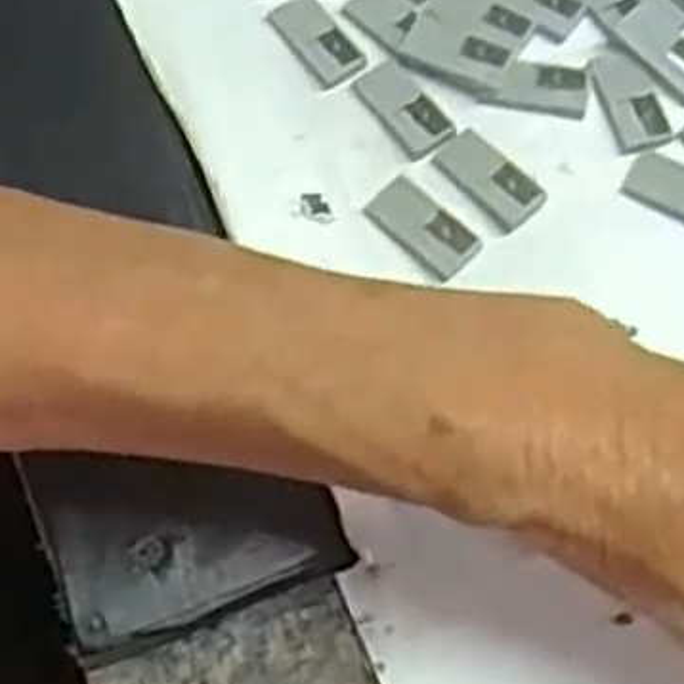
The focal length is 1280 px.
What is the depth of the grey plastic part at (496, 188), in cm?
31.8
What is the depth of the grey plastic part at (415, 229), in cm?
31.3
